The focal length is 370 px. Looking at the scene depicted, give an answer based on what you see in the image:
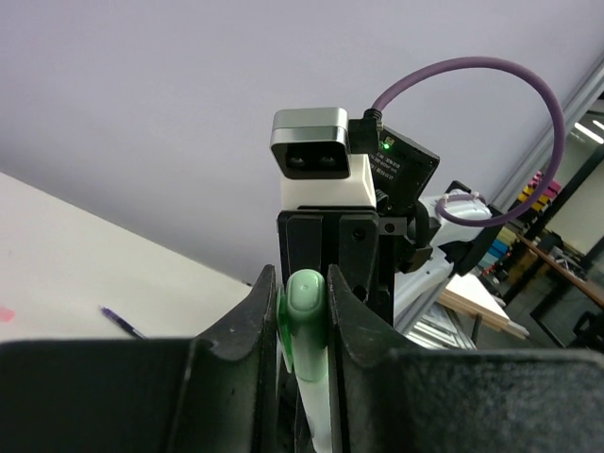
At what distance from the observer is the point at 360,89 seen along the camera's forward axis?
688mm

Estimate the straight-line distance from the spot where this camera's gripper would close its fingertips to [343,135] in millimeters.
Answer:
83

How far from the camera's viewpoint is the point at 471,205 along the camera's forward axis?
479mm

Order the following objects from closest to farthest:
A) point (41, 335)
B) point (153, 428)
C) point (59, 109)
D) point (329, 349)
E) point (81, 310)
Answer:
point (153, 428), point (329, 349), point (41, 335), point (81, 310), point (59, 109)

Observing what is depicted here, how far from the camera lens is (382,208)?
284 millimetres

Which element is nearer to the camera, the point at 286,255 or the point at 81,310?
the point at 286,255

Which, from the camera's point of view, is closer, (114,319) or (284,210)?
(284,210)

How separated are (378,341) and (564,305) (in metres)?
4.55

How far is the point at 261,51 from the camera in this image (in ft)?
2.19

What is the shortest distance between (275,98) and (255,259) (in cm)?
34.8

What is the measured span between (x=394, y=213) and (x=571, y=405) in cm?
26.1

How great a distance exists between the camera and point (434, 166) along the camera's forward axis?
0.28m

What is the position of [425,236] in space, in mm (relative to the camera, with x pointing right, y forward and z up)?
(111, 348, -8)

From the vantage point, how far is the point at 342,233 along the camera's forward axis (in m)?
0.21

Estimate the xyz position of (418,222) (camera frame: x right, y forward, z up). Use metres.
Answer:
(0.104, 0.346, 0.006)

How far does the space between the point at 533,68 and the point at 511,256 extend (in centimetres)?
388.7

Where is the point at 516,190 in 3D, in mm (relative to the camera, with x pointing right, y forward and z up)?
(422, 740, 77)

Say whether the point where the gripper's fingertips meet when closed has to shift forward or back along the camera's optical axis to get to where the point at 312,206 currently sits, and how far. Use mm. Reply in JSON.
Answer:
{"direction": "forward", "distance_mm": 83}

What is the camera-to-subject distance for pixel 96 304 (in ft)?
1.77

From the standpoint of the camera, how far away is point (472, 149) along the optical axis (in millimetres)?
726

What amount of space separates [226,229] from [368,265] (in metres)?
0.64

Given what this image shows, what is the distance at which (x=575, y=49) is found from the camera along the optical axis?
652 mm

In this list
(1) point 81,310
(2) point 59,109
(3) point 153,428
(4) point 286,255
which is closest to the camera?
(3) point 153,428

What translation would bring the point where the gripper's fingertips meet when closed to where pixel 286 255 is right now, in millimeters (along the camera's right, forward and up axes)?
(-11, 71, 2)

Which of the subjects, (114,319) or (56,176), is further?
(56,176)

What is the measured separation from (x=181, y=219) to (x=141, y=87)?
273 millimetres

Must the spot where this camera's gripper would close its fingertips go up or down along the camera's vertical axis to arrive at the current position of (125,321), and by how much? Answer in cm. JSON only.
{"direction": "down", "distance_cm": 11.6}
